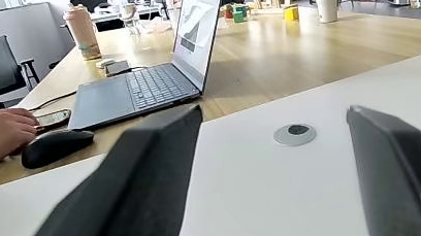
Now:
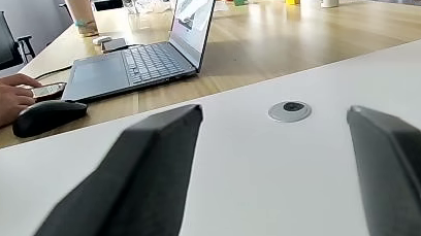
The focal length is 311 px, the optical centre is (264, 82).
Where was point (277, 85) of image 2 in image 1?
[280, 106]
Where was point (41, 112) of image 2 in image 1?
[49, 143]
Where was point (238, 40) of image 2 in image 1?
[240, 59]
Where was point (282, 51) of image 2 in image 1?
[283, 69]
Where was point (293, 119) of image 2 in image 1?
[298, 142]
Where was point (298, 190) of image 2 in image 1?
[307, 217]
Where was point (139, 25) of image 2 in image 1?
[141, 45]
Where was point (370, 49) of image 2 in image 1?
[371, 66]
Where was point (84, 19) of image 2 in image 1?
[86, 42]
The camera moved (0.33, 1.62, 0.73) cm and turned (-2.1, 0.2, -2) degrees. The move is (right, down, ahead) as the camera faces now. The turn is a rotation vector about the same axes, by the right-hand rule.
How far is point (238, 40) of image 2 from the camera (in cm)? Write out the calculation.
Same point in image 1: (240, 59)
Lens distortion: small
Without the rotation = (240, 59) rotated by (2.1, -0.2, 2) degrees = (240, 47)
Disparity in y = 47 - 40 = 7 px, too small to triangulate
Depth ~ 75.6 cm
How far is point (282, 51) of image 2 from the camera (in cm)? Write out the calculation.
Same point in image 1: (283, 69)
Lens distortion: small
Without the rotation = (283, 69) rotated by (2.1, -0.2, 2) degrees = (283, 58)
Disparity in y = 58 - 51 = 7 px, too small to triangulate
Depth ~ 65.1 cm
